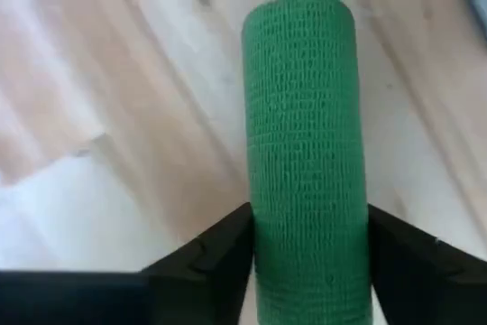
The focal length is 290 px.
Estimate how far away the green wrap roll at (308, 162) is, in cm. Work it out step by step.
Real span ~ 3.6 cm
Endpoints: (248, 167), (364, 159)
Span in pixels = sqrt((364 - 248)**2 + (167 - 159)**2) = 116 px
Distance from the camera = focal length * real span / span in pixels = 290 * 3.6 / 116 = 9.0 cm
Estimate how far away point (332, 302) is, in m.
0.08
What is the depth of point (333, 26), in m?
0.09
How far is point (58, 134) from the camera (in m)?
0.11
